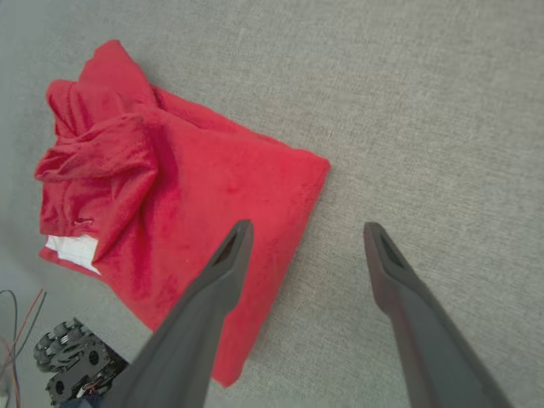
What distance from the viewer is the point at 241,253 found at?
0.096 meters

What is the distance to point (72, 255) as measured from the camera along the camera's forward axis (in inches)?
9.45

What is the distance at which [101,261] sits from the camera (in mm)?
183

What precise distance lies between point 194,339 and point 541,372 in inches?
6.76

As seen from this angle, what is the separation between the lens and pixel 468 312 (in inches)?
5.45

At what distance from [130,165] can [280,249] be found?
10.1cm

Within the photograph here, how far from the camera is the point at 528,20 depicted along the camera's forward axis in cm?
14.5

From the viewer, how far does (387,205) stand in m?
0.160

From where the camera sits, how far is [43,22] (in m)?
0.339

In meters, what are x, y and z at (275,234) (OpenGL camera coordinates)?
(0.002, -0.017, -0.157)

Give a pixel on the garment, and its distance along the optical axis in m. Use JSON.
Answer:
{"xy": [173, 193], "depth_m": 0.177}

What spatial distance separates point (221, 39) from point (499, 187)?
221 mm

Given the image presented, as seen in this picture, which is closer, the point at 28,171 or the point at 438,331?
the point at 438,331

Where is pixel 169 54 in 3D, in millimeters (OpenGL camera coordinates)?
(-88, 128, -244)

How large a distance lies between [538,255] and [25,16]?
579 millimetres

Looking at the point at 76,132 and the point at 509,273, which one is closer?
the point at 509,273

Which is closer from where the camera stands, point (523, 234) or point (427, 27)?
point (523, 234)

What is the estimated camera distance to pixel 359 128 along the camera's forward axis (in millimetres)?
172
